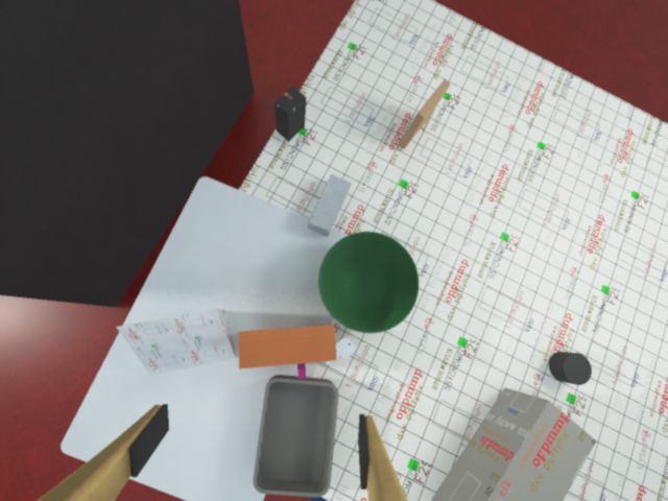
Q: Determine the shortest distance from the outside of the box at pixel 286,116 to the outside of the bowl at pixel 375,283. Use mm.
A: approx. 189 mm
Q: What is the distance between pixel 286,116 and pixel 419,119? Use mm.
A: approx. 189 mm
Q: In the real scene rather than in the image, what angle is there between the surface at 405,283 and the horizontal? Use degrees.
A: approx. 68°
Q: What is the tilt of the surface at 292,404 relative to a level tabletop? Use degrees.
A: approx. 0°
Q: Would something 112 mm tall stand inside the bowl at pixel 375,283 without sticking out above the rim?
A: no
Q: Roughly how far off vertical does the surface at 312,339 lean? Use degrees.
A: approx. 90°
